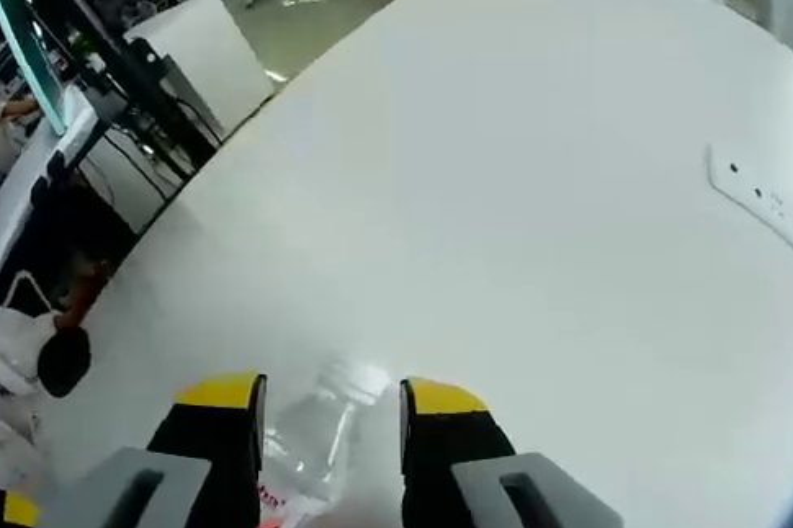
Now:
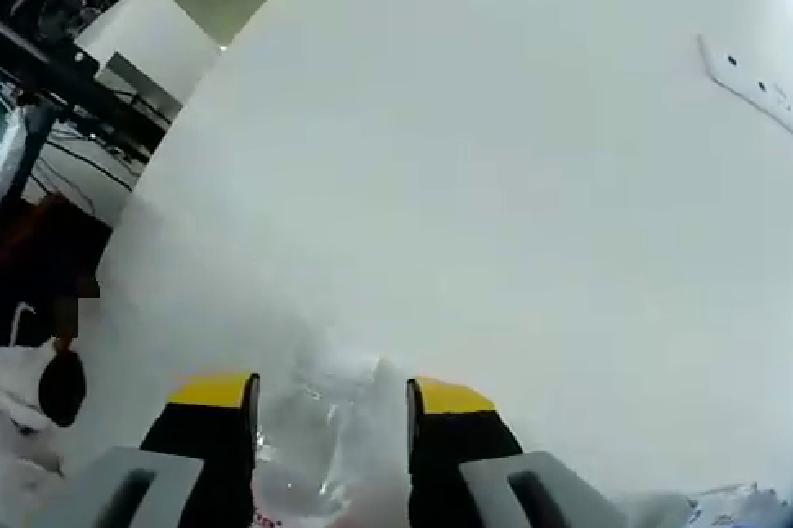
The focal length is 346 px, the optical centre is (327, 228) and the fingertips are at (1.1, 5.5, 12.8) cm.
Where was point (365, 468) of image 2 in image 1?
[356, 467]
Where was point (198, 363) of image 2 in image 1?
[212, 364]
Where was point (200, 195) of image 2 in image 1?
[242, 214]
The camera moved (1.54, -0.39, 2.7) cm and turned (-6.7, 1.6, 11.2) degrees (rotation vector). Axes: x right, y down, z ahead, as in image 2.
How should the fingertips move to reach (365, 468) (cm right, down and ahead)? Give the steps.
Match in image 1: (356, 467)
Lens distortion: too large to triangulate
Depth by eye ≈ 13.4 cm
Right of the camera ≈ 1.8 cm
Down from the camera ≈ 11.4 cm
From the fingertips = (right, down, depth) − fingertips = (1.8, 11.4, 13.4) − (1.1, 5.5, 12.8) = (0.7, 5.9, 0.6) cm
Between the fingers? no
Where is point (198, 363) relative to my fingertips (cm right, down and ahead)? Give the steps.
Match in image 1: (212, 364)
Lens distortion: too large to triangulate
Depth by eye ≈ 19.9 cm
Right of the camera ≈ -8.3 cm
Down from the camera ≈ 8.7 cm
From the fingertips = (right, down, depth) − fingertips = (-8.3, 8.7, 19.9) − (1.1, 5.5, 12.8) = (-9.4, 3.2, 7.1) cm
Between the fingers? no
